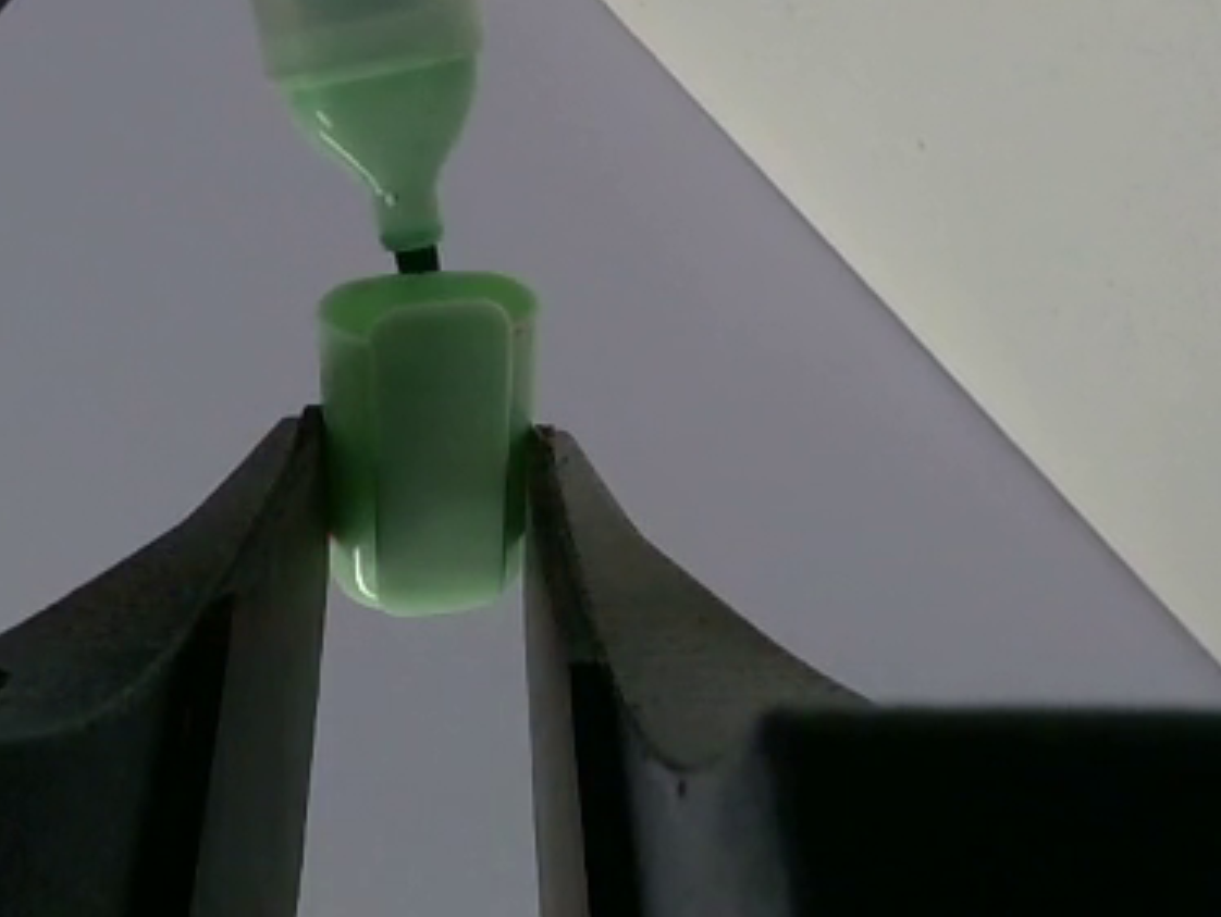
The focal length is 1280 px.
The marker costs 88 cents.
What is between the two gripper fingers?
A green pen cap
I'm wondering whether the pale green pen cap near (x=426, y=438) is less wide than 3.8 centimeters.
yes
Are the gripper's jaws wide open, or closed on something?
Closed on something
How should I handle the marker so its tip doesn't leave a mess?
Keep the tip off surfaces
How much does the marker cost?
88 cents
